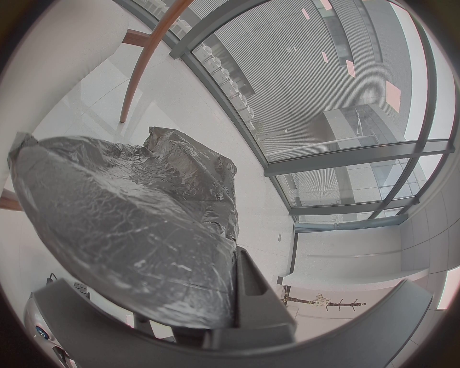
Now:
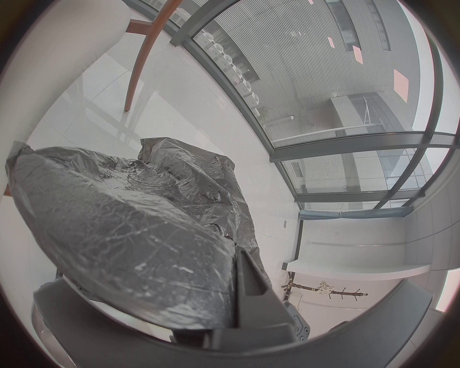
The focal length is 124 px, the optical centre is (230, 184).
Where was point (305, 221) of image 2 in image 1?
[299, 233]
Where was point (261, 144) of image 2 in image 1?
[255, 158]
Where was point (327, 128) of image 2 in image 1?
[320, 141]
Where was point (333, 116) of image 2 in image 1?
[326, 130]
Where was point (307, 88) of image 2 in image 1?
[301, 103]
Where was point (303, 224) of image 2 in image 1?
[297, 237]
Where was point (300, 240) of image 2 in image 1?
[295, 253]
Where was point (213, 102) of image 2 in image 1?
[209, 116]
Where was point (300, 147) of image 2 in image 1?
[293, 161]
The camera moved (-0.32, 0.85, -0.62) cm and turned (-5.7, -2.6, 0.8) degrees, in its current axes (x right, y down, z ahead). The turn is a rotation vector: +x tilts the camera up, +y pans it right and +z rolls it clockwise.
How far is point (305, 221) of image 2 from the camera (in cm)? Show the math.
In image 1: (299, 233)
Lens distortion: too large to triangulate
Depth by eye ≈ 292.8 cm
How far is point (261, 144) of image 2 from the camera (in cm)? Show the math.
In image 1: (255, 158)
Lens distortion: small
With the camera's turn undone = (255, 158) rotated by (5.7, 2.6, -0.8) degrees = (261, 144)
Parallax in x = 261 - 261 = 0 px, too small to triangulate
Depth by eye ≈ 120.0 cm
